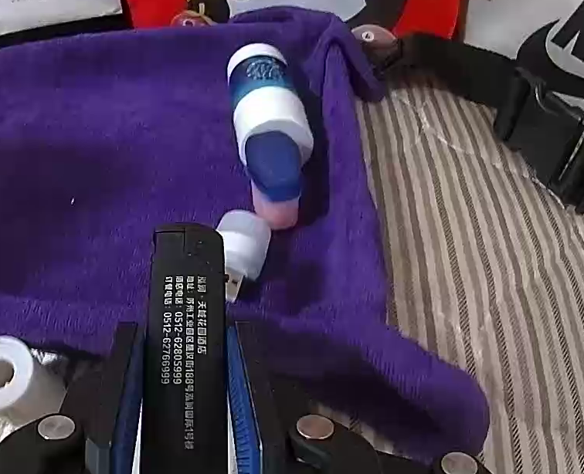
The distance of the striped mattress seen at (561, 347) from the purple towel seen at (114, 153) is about 0.25m.
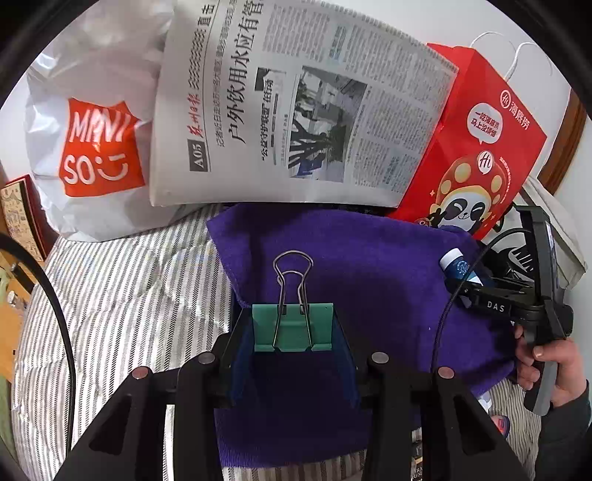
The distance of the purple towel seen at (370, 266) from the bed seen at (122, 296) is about 0.25m.
